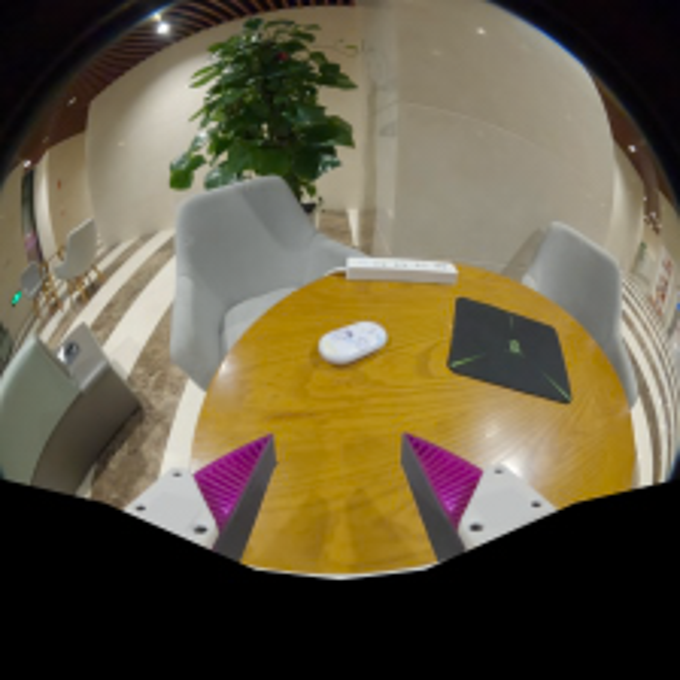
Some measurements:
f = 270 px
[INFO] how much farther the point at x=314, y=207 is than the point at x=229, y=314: 70.2 cm
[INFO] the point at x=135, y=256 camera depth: 255.0 cm
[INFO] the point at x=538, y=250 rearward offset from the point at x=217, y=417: 52.2 cm
